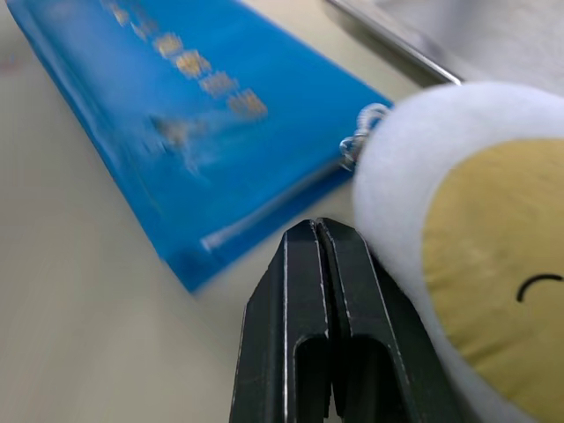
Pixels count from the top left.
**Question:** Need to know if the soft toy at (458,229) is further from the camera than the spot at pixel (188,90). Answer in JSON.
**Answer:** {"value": false}

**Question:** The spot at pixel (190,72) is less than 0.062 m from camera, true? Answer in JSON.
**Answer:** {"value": false}

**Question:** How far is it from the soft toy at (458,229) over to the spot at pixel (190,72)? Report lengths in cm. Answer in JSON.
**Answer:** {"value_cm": 11.3}

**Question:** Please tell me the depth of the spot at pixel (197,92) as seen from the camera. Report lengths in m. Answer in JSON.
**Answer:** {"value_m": 0.127}

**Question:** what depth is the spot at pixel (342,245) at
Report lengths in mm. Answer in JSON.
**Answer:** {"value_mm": 74}

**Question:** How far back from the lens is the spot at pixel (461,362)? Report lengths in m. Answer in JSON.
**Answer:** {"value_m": 0.056}

